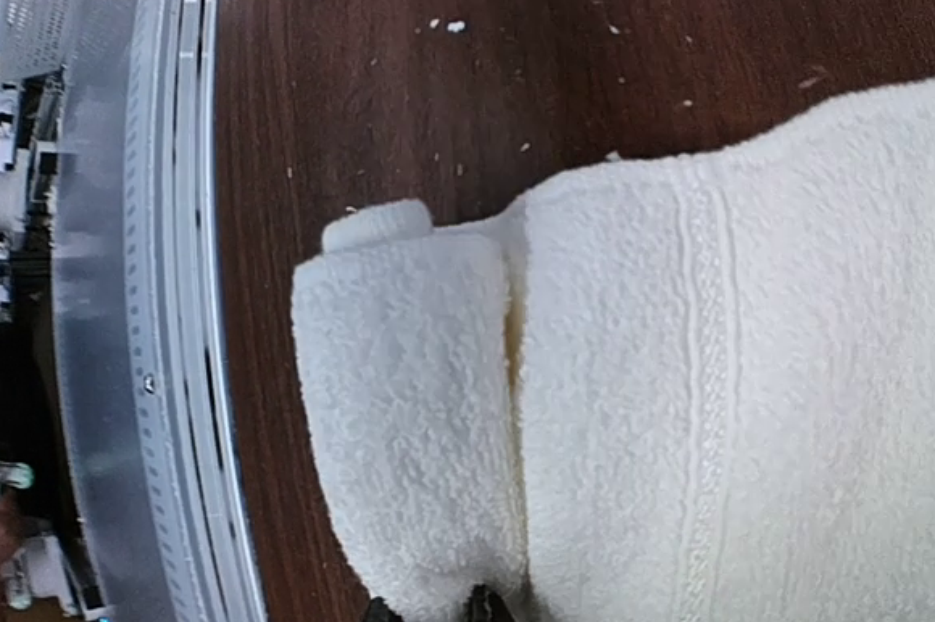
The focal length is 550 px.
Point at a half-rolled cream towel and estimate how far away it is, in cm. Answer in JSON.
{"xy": [398, 306], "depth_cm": 8.0}
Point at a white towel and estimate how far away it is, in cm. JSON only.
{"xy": [724, 313], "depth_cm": 6.5}
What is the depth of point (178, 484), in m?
0.237
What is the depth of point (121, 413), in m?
0.316
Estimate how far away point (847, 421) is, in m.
0.052
